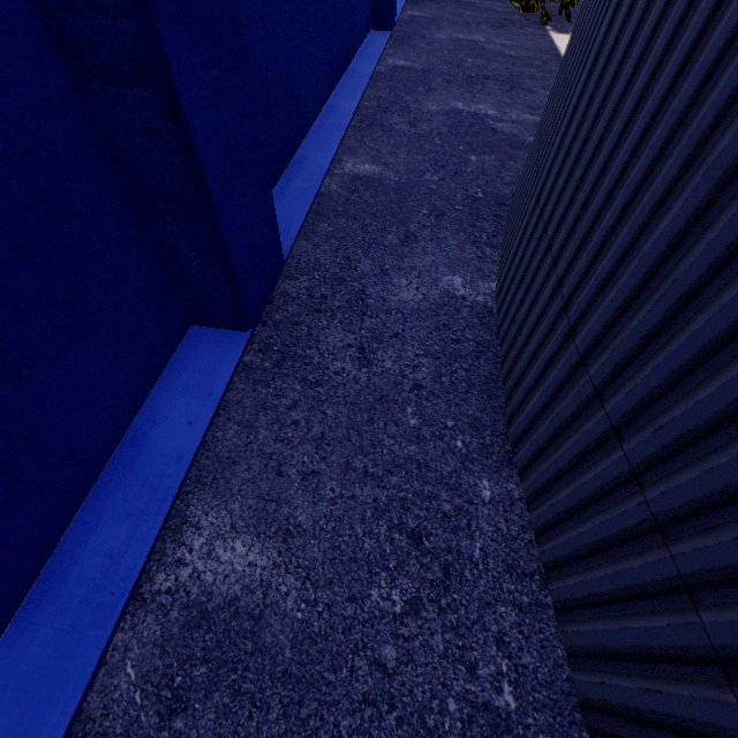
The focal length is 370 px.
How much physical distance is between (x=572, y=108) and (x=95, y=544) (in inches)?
147

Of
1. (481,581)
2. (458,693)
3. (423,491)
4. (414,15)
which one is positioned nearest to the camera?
(458,693)

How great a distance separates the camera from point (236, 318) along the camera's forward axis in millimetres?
2896

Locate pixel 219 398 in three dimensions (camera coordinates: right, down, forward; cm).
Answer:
(-107, 21, 263)

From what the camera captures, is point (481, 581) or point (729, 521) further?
point (481, 581)

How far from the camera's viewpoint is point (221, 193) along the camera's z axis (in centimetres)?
226

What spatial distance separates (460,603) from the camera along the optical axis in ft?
6.48

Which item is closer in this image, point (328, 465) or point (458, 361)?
point (328, 465)

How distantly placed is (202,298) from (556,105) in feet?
10.0

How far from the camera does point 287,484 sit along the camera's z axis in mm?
2324

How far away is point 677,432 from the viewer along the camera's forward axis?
1229 millimetres

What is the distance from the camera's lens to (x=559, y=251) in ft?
6.98

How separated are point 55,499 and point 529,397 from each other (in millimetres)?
2741

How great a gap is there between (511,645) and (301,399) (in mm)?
1887

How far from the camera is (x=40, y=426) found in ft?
6.00

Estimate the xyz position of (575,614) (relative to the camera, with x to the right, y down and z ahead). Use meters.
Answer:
(1.00, 1.18, 1.78)

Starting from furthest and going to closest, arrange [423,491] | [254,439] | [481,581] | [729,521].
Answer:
1. [254,439]
2. [423,491]
3. [481,581]
4. [729,521]

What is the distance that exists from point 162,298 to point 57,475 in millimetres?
1266

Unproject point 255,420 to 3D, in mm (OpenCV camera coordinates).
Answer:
(-797, 360, 2588)

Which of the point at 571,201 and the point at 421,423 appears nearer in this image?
the point at 571,201

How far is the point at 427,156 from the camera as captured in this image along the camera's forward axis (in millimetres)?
5133

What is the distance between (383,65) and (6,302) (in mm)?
8583

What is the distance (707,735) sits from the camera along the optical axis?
112cm
